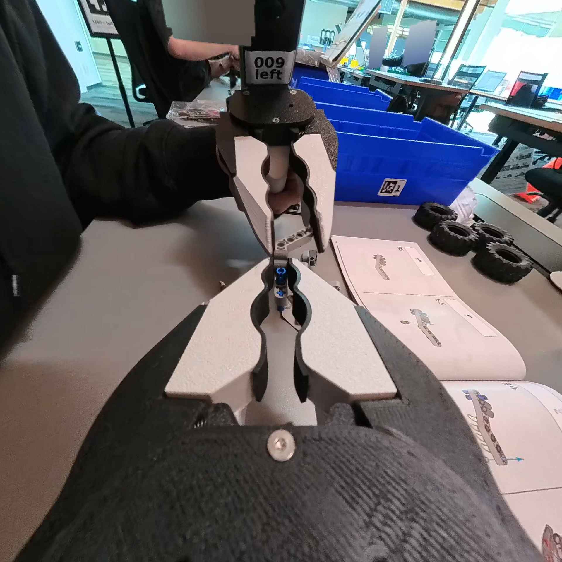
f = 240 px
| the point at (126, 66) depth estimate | 148.2 inches |
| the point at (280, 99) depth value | 7.8 inches |
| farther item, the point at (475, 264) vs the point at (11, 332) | the point at (475, 264) |
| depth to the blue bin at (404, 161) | 14.1 inches |
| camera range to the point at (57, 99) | 9.4 inches |
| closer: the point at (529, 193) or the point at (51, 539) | the point at (51, 539) |
